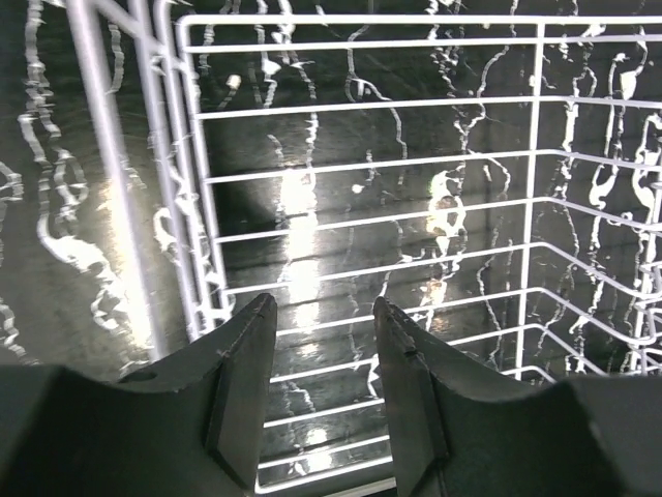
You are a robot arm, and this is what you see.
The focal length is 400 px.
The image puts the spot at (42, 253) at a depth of 206 millimetres.
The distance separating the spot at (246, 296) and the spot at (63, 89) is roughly 140 millimetres.
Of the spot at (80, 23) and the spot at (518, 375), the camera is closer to the spot at (80, 23).
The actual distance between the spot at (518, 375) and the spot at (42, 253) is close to 328 millimetres.
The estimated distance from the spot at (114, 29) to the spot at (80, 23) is 14 millimetres.
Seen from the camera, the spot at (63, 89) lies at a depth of 192 millimetres.
